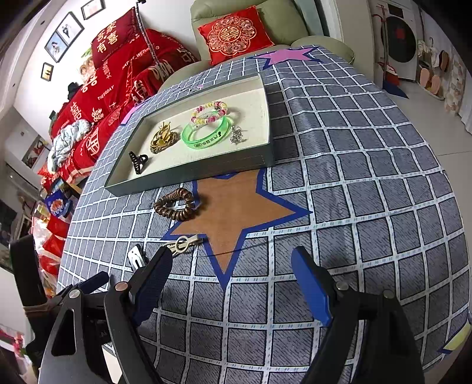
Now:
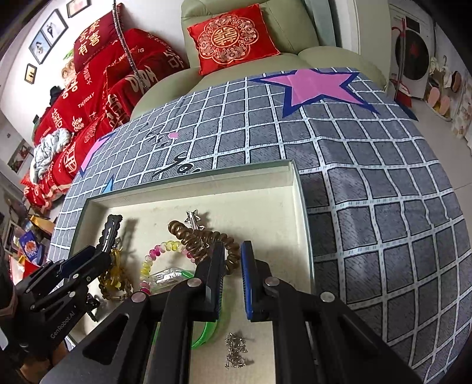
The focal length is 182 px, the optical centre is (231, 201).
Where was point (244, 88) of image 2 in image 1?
[242, 62]
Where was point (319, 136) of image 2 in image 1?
[280, 73]
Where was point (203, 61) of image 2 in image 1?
[213, 54]
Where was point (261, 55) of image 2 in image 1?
[259, 46]
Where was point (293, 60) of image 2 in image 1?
[284, 48]
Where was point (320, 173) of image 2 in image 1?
[277, 83]
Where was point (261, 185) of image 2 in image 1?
[248, 88]
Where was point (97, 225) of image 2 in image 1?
[147, 132]
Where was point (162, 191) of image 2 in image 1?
[198, 98]
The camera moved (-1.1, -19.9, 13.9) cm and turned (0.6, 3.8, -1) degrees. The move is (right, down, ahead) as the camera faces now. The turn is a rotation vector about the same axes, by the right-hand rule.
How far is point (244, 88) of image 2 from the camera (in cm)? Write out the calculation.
In image 1: (242, 62)
Lens distortion: too large to triangulate
Depth by eye ≈ 28.9 cm
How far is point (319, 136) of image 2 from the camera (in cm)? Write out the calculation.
In image 1: (280, 73)
Lens distortion: too large to triangulate
Depth by eye ≈ 18.2 cm
